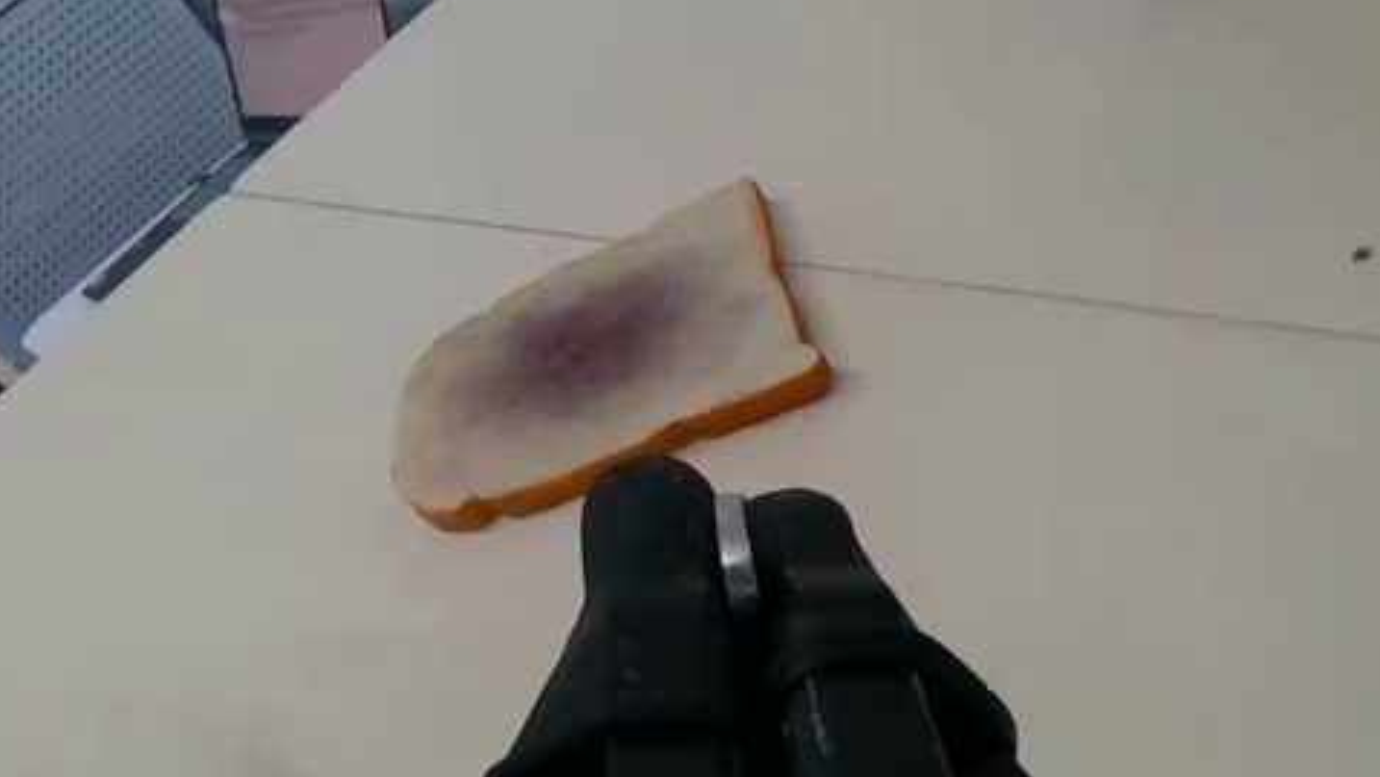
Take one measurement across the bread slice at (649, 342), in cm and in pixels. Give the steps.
True size ≈ 13.3 cm
Edges: (396, 445), (787, 286)
Size in pixels = √((787 − 396)² + (445 − 286)²) = 422 px
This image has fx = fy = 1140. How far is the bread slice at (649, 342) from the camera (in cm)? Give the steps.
Distance from the camera = focal length × true size ÷ size in pixels = 1140 × 13.3 ÷ 422 = 35.9 cm
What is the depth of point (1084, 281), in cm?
28.7
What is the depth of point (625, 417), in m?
0.319
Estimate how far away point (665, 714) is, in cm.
6.6
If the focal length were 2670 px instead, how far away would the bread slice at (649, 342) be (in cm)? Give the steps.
Distance from the camera = focal length × true size ÷ size in pixels = 2670 × 13.3 ÷ 422 = 84.1 cm
